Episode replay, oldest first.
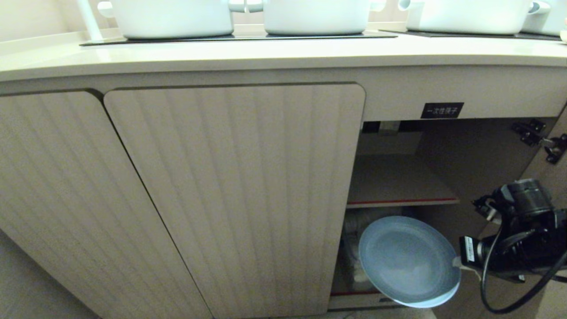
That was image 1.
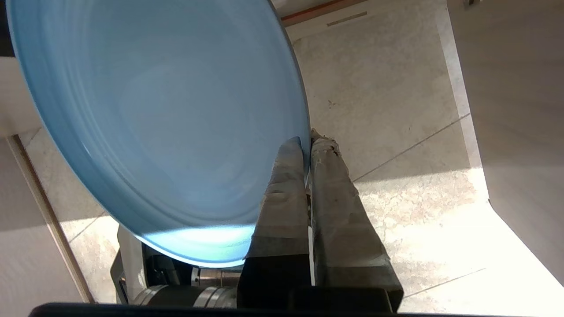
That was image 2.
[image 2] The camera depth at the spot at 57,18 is 17 cm.
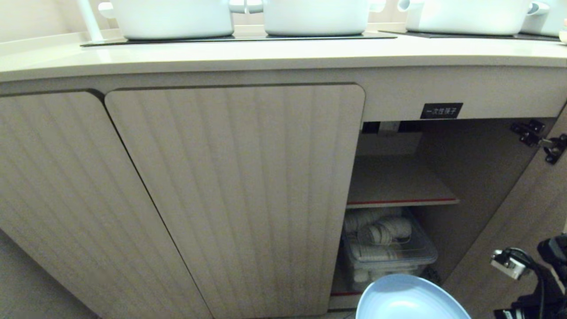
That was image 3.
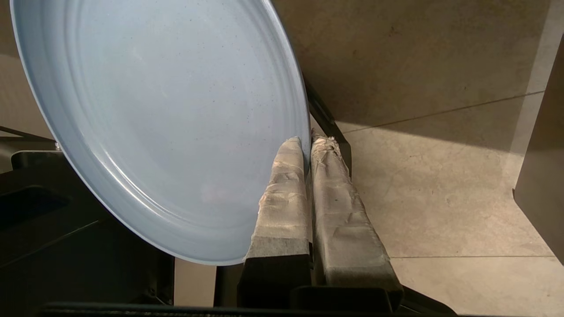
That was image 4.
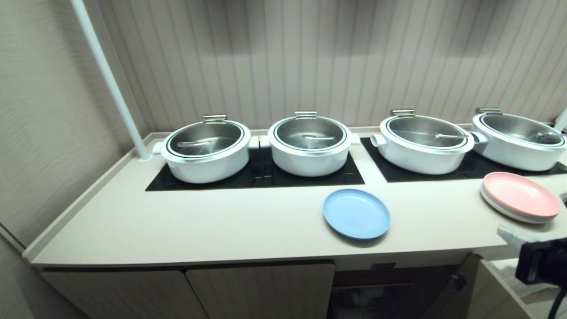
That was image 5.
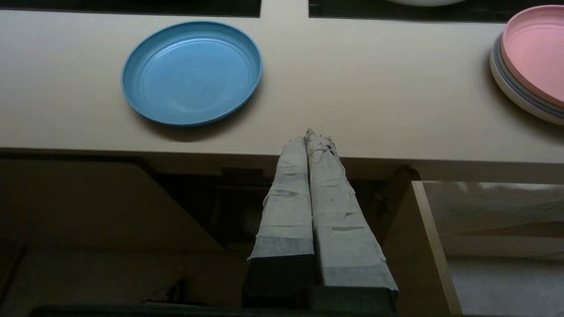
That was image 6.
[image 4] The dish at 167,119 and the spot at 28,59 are 9 cm apart.
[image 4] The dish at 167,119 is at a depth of 19 cm.
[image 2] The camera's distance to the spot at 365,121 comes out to 63 cm.
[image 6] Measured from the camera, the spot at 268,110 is 41 cm away.
